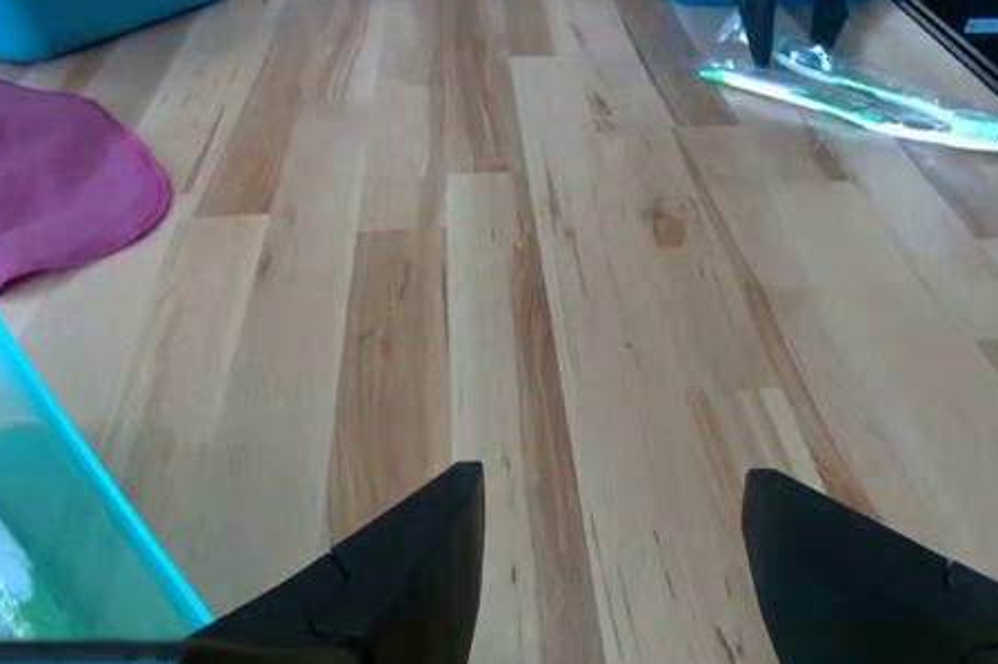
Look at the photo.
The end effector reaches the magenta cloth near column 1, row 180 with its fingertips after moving 28.9 cm to the left, 3.0 cm up and 27.6 cm forward.
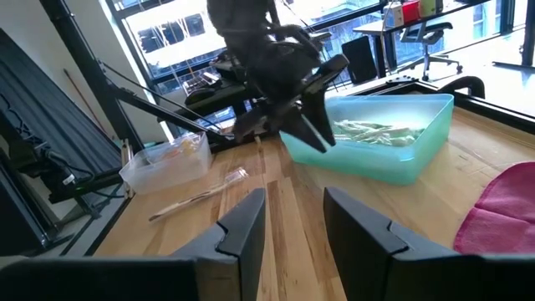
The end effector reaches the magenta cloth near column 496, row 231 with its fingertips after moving 21.9 cm to the right, 11.9 cm down and 13.4 cm forward.
